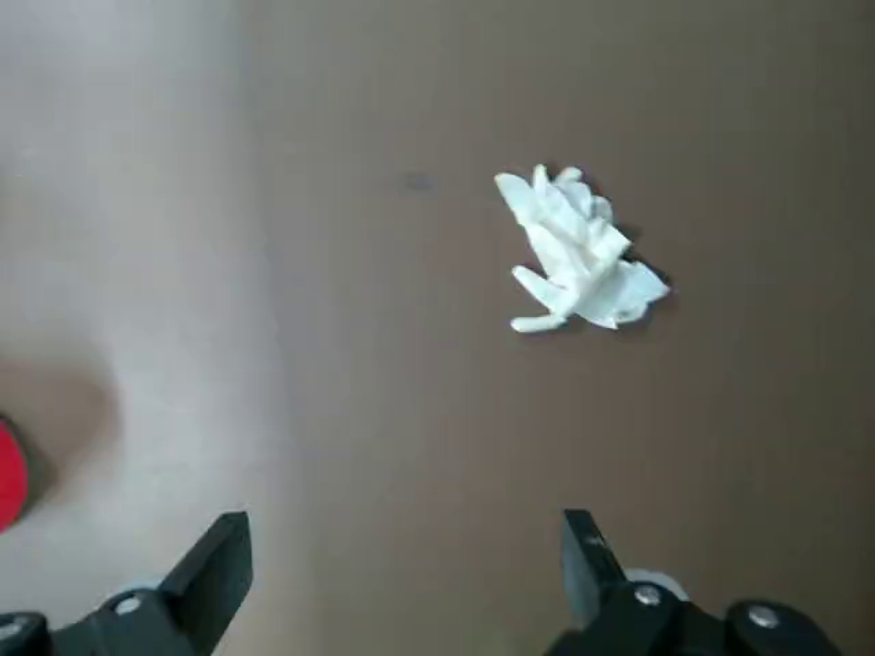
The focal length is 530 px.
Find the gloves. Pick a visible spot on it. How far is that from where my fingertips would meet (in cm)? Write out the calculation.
Where the fingertips would meet: pixel (410, 515), depth ~ 15.6 cm
Gloves: pixel (583, 256), depth ~ 56.7 cm
Forward = object depth - fingertip depth = 56.7 - 15.6 = 41.1 cm
Right of the fingertips ~ 16.3 cm
Down from the fingertips ~ -13.4 cm
Distance = sqrt(forward**2 + right**2 + down**2) = sqrt(41.1**2 + 16.3**2 + (-13.4)**2) = 46.2 cm
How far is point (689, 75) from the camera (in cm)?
55.6
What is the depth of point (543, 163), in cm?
57.2
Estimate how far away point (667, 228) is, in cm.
57.7
